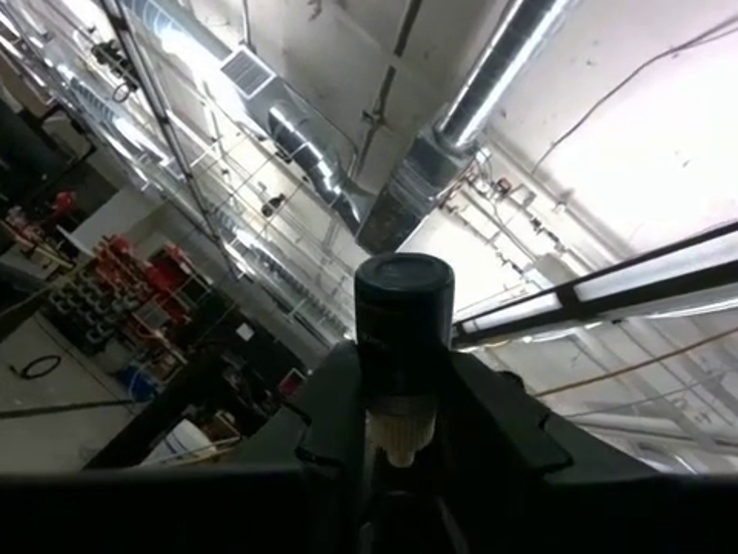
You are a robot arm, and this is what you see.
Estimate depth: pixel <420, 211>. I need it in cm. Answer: I'd estimate 301.6 cm.
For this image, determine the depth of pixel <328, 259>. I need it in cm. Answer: Roughly 526.5 cm from the viewpoint.
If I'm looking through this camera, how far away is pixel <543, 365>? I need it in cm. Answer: The depth is 398.0 cm.
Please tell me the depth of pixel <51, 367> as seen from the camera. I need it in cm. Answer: The depth is 451.0 cm.
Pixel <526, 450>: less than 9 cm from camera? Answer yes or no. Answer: Yes.
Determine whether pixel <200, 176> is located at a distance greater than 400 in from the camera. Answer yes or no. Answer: No.
